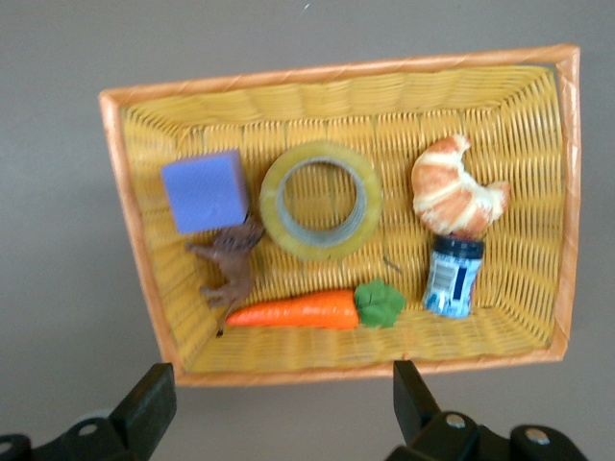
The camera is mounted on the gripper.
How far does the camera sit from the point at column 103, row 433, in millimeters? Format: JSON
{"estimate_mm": 101}
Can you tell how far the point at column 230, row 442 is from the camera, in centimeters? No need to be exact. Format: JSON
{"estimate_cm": 46}
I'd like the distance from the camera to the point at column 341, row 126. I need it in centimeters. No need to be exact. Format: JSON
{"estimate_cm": 37}
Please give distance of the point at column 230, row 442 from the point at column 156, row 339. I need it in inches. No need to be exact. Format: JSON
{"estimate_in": 6}
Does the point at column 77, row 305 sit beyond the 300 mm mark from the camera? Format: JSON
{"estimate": true}
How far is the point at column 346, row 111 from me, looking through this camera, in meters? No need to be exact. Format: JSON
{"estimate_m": 0.35}
